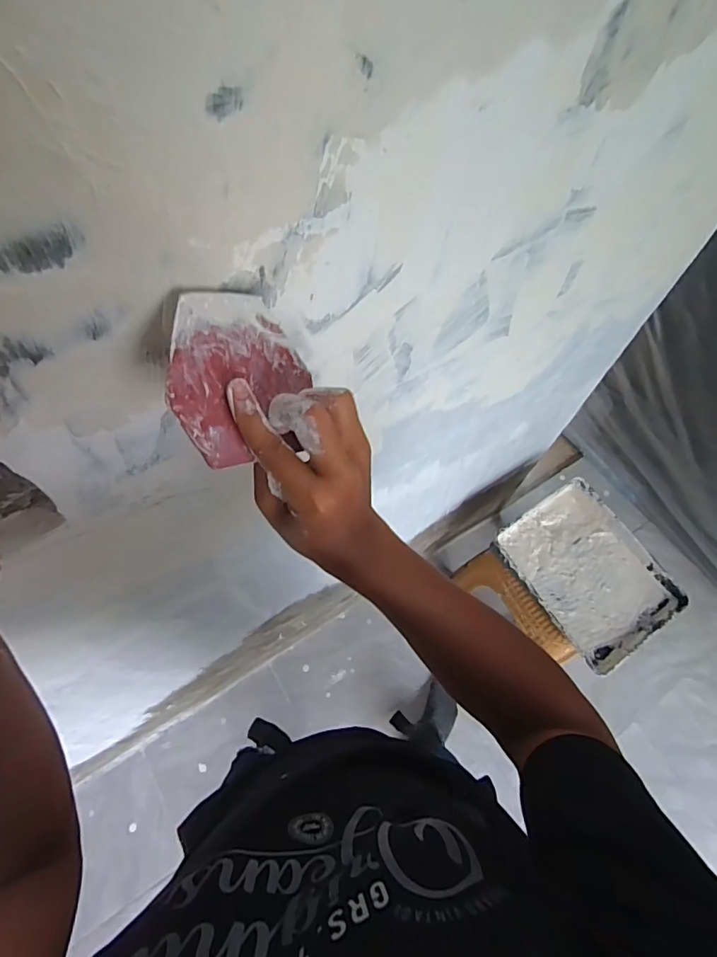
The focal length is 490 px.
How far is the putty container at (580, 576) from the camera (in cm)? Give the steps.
Edges: (531, 508), (645, 641)
True size ≈ 39.8 cm
Size in pixels = sqrt((645 - 531)^2 + (641 - 508)^2) = 175 px
Depth = focal length * true size / size in pixels = 490 * 39.8 / 175 = 111.4 cm
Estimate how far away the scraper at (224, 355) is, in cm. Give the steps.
Edges: (229, 291), (229, 468)
True size ≈ 10.8 cm
Size in pixels = 468 - 291 = 177 px
Depth = focal length * true size / size in pixels = 490 * 10.8 / 177 = 29.9 cm
